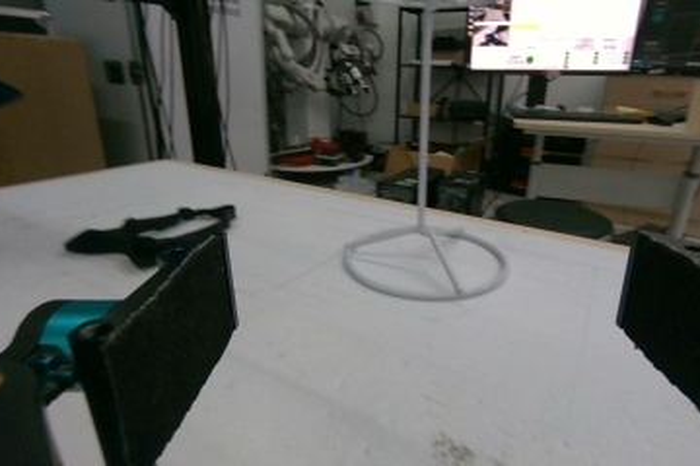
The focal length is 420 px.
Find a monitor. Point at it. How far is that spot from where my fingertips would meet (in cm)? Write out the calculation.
Where the fingertips would meet: at (415, 256), depth: about 11.2 cm
Monitor: at (568, 35), depth: about 156.0 cm
Forward = object depth - fingertip depth = 156.0 - 11.2 = 144.8 cm
Right of the fingertips: about 68.6 cm
Down from the fingertips: about -73.6 cm
Total distance = sqrt(forward^2 + right^2 + down^2) = sqrt(144.8^2 + 68.6^2 + (-73.6)^2) = 176.3 cm
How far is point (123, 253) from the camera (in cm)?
35.6
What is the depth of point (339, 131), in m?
3.69
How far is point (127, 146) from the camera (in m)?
2.17
